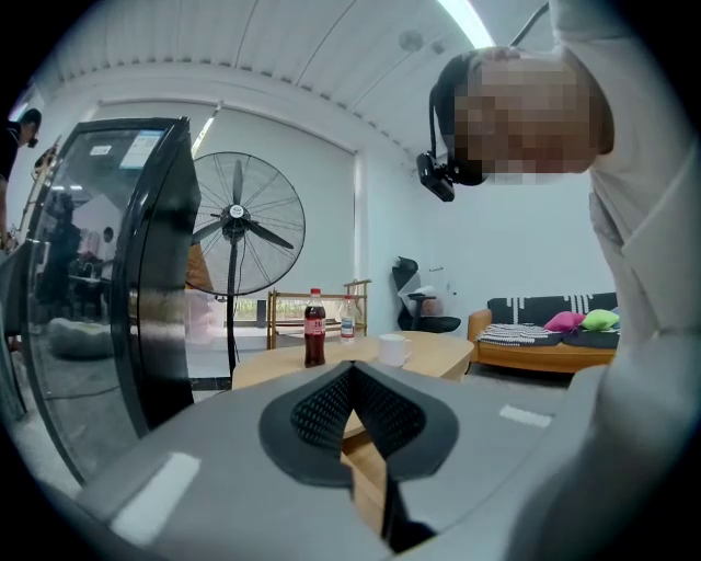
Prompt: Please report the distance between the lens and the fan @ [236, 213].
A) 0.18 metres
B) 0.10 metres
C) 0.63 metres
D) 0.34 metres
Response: C) 0.63 metres

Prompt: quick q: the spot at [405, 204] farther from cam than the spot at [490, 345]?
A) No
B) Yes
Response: B) Yes

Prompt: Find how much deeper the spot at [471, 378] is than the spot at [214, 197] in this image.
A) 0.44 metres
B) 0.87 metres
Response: A) 0.44 metres

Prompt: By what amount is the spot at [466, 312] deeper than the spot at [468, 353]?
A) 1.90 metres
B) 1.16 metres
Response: B) 1.16 metres

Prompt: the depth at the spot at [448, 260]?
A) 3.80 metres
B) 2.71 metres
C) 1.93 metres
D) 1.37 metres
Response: C) 1.93 metres

